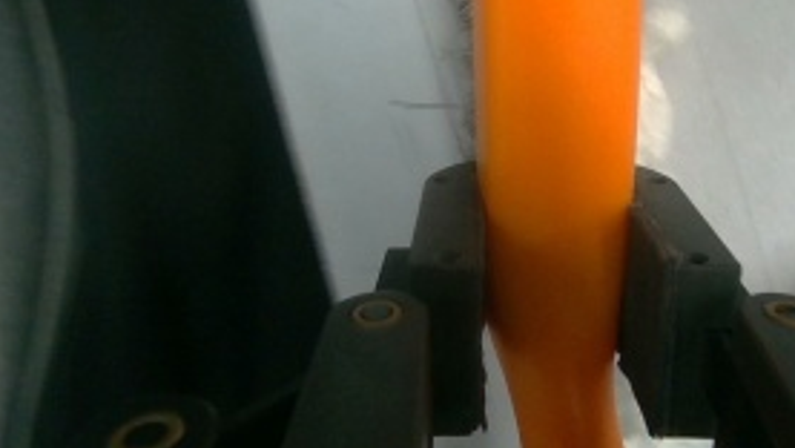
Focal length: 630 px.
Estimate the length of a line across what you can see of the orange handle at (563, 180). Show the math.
Real size ≈ 2.1 cm
Edge pixels: (483, 180), (629, 180)
Size in the image = 629 - 483 = 146 px
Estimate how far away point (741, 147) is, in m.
0.154
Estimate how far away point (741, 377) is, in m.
0.069
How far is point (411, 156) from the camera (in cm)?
16.6
